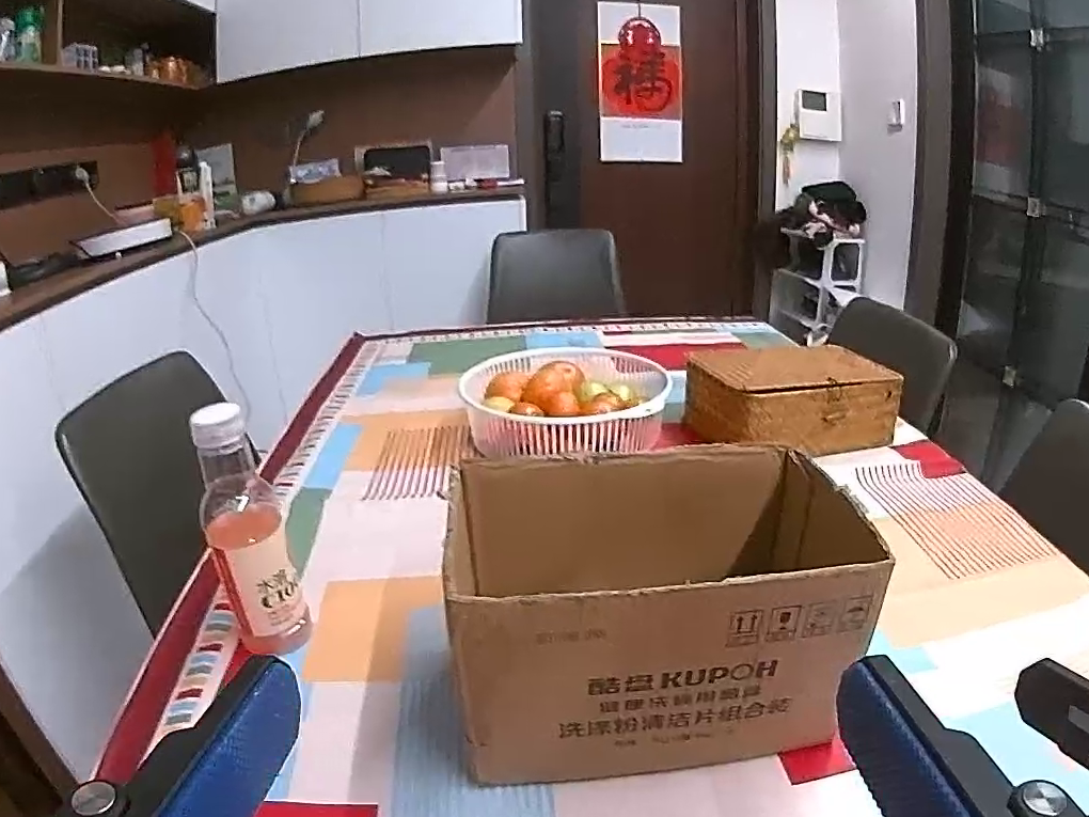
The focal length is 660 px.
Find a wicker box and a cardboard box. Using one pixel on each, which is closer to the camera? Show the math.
Wicker box: at (821, 401), depth ≈ 72.4 cm
Cardboard box: at (679, 608), depth ≈ 30.3 cm
Comparison: 30.3 < 72.4
Answer: cardboard box
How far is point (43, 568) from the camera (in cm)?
83.0
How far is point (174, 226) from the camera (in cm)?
135.3
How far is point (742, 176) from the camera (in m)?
2.417
